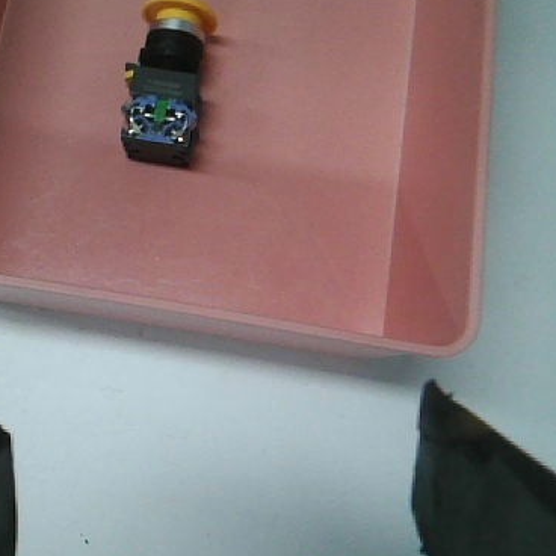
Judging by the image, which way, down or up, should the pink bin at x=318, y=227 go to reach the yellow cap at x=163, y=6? up
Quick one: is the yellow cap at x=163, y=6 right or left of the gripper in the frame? left
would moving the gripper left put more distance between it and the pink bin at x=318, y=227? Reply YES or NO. YES
